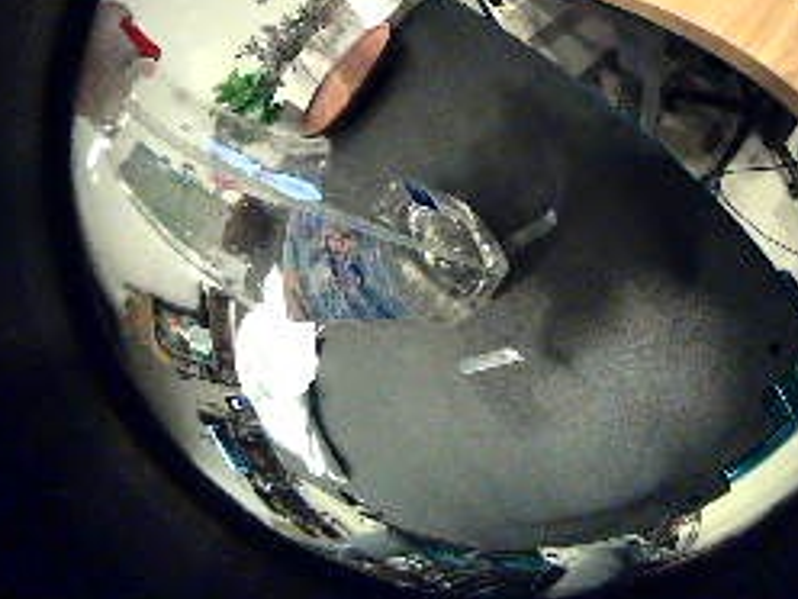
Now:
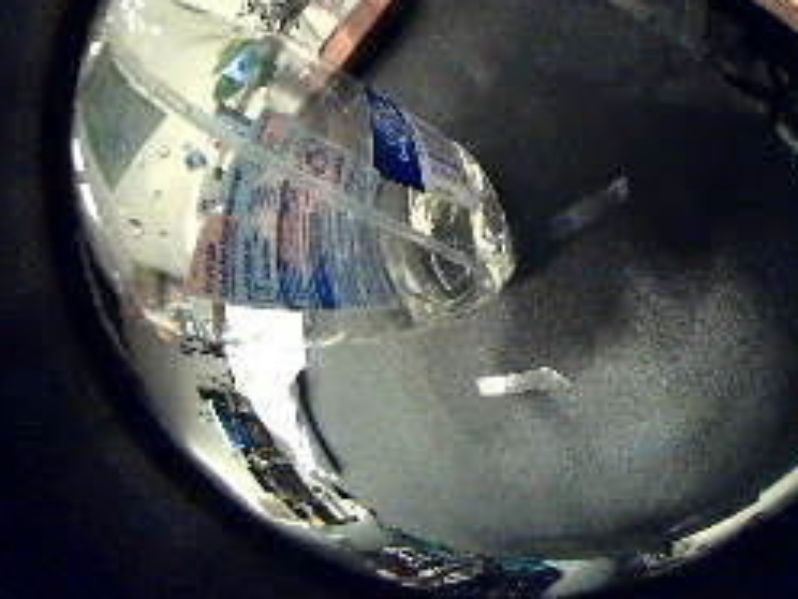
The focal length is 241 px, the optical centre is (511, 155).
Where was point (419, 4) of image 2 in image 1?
[405, 53]
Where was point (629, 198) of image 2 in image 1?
[559, 216]
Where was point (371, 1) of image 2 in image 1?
[362, 48]
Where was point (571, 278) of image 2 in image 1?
[521, 275]
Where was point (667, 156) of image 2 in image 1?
[588, 184]
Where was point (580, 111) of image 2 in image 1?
[527, 153]
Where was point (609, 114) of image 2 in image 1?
[548, 155]
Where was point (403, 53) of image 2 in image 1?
[393, 100]
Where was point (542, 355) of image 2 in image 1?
[505, 334]
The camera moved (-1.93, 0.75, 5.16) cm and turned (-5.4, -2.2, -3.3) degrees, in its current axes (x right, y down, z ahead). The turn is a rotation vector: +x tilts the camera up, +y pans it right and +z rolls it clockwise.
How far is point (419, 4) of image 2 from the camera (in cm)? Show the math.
In image 1: (405, 53)
Lens distortion: too large to triangulate
Depth ≈ 32.0 cm
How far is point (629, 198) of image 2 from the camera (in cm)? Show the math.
In image 1: (559, 216)
Lens distortion: small
Without the rotation = (559, 216) rotated by (5.4, 2.2, 3.3) degrees = (565, 196)
Parallax in x = 565 − 629 = -64 px
Pixels from centre = 565 − 511 = 54 px
Depth = (focal length × move right − pixels from centre × move ahead) ÷ parallax = (241 × (-1.93) − 54 × 5.16) ÷ (-64) = (-465.13 − 278.64) ÷ (-64) = -743.77 ÷ (-64) = 11.6 cm
